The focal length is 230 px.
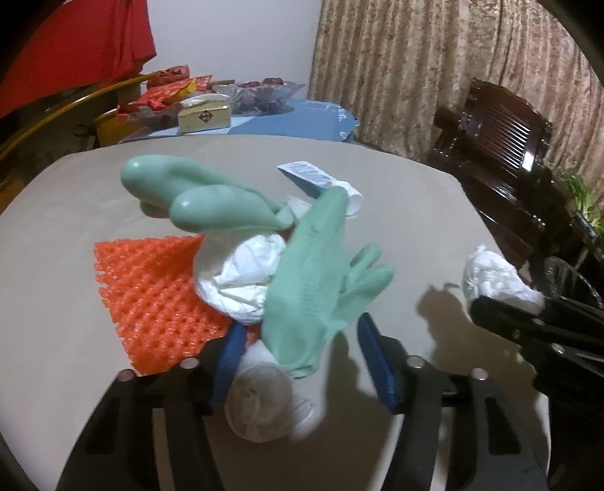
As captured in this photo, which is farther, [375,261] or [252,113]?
[252,113]

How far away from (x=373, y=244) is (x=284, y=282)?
10.0 cm

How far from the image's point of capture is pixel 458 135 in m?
0.869

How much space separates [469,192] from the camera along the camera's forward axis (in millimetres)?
911

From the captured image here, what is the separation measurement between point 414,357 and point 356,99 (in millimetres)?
2286

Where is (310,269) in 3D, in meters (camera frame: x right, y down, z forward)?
(0.004, 0.006, 0.114)

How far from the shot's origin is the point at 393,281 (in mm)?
175

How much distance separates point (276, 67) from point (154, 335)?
89.35 inches

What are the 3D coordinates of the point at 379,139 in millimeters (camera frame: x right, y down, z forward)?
(710, -1086, 1850)

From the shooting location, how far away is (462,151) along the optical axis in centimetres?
119.7

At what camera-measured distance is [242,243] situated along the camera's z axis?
0.102 m

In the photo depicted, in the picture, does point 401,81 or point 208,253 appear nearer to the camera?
point 208,253

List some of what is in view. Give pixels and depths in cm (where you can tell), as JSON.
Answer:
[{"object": "green rubber glove", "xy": [310, 287], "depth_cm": 11.0}, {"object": "white roll", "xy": [261, 400], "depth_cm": 8.2}, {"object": "white tissue wad", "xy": [245, 280], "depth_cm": 10.3}, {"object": "orange mesh mat", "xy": [151, 295]}]

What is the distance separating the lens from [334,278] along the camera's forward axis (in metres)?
0.121

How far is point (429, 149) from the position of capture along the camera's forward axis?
1.607 m

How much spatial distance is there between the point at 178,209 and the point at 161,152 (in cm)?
39.2

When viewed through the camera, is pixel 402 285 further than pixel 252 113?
No

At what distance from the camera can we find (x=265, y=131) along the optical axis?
0.422m
